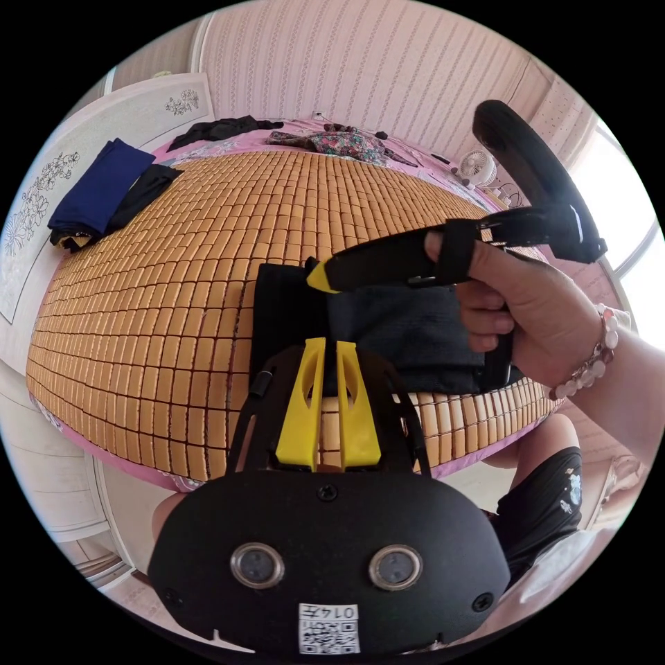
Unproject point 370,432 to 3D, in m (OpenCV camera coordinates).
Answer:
(0.014, 0.036, 0.069)

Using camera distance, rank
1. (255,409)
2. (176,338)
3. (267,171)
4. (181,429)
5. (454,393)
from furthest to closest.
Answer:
(267,171)
(454,393)
(176,338)
(181,429)
(255,409)

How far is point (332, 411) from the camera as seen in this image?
0.637ft

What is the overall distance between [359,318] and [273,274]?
120 mm

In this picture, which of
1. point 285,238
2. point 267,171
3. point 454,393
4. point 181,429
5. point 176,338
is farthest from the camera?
point 267,171

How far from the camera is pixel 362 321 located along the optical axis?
8.97 inches

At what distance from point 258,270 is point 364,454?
0.778 ft

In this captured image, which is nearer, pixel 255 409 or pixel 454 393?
pixel 255 409

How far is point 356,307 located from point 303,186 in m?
0.340

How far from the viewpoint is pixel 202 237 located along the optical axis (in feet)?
0.841

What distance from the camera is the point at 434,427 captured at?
0.674 ft

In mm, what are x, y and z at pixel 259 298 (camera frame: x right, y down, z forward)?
(-89, -48, 217)

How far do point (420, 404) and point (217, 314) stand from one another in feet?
0.878

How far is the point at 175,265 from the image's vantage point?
0.223 m

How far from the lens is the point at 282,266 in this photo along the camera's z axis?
0.238 meters

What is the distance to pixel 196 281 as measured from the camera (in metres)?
0.220

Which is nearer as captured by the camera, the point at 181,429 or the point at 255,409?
the point at 255,409

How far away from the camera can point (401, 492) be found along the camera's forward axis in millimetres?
44

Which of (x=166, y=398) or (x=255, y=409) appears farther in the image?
(x=166, y=398)

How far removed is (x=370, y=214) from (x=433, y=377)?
34.0 cm

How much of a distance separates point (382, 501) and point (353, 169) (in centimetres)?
70.7

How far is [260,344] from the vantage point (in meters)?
0.200

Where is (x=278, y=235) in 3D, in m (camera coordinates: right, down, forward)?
(-0.090, -0.164, 0.279)
